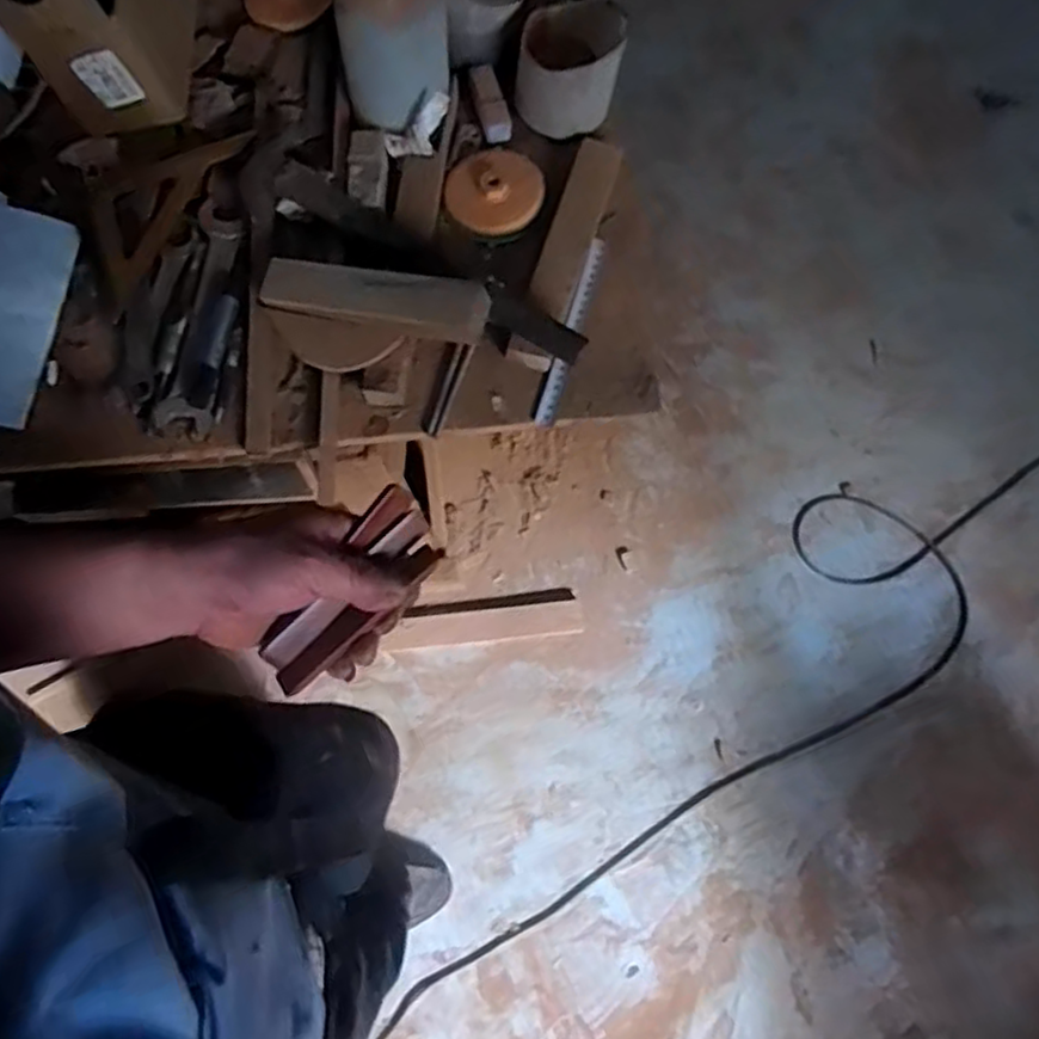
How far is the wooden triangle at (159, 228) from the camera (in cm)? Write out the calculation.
Edges: (250, 130), (116, 309)
Real size ≈ 21.3 cm
Size in the image = sqrt((250 - 116)^2 + (309 - 130)^2) = 224 px
Focal length ≈ 830 px
Depth = focal length * real size / size in the image = 830 * 21.3 / 224 = 78.9 cm
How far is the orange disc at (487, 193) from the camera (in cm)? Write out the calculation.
Edges: (442, 193), (545, 193)
Real size ≈ 9.8 cm
Size in the image = 545 - 442 = 103 px
Depth = focal length * real size / size in the image = 830 * 9.8 / 103 = 79.0 cm
